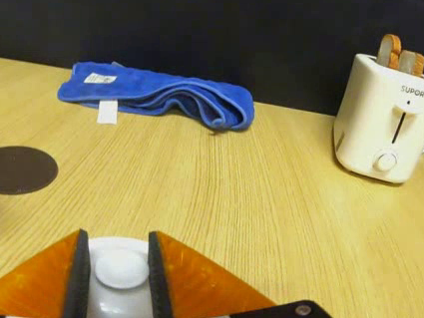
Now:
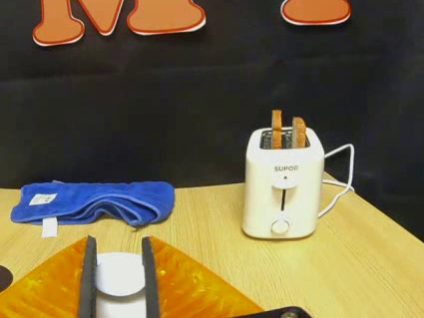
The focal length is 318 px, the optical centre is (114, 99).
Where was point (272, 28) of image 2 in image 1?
out of view
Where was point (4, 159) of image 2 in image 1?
[60, 32]
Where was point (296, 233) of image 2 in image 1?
[395, 176]
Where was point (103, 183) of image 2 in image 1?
[173, 75]
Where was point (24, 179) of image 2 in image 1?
[78, 57]
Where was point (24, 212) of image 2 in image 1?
[77, 90]
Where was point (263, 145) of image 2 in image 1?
[380, 63]
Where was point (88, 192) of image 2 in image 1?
[156, 80]
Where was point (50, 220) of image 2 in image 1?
[109, 104]
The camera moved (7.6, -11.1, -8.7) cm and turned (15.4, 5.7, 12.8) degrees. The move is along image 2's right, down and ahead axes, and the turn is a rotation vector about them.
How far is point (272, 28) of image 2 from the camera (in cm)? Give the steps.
Match in image 1: out of view, so can't triangulate
Estimated depth: about 49.4 cm
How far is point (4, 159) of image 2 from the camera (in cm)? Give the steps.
Match in image 1: (60, 32)
Lens distortion: too large to triangulate
Estimated depth: about 69.9 cm
